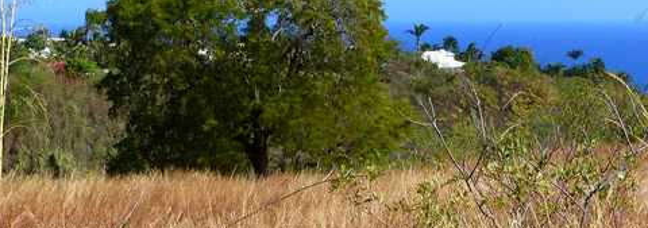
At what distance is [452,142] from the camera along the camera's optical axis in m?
8.80

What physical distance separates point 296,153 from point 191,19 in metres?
3.24

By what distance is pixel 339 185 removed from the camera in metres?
4.63

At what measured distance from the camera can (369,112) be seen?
16280 millimetres

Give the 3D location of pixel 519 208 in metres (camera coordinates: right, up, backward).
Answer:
(0.78, -0.38, -3.23)

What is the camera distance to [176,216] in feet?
15.1

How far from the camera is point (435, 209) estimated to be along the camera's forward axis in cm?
321

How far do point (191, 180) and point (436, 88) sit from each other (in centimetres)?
2379

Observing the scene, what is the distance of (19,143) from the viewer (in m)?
21.7

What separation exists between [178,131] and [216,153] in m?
0.93

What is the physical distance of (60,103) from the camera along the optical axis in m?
27.1

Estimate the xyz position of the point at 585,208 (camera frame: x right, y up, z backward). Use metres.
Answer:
(0.93, -0.34, -2.87)

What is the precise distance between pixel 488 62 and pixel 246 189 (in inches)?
104

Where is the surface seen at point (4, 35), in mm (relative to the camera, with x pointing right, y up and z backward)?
(-2634, 645, -7196)

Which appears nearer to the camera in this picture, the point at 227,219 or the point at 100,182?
the point at 227,219

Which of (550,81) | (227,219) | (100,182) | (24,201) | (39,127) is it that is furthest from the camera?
(550,81)

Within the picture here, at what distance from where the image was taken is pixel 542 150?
12.5 feet

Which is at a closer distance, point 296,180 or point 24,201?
point 24,201

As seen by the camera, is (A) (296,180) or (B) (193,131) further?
(B) (193,131)

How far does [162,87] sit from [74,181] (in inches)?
388

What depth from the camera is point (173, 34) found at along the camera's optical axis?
15689 mm

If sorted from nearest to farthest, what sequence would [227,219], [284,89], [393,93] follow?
[227,219]
[284,89]
[393,93]

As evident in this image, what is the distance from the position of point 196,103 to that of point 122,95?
1.77m
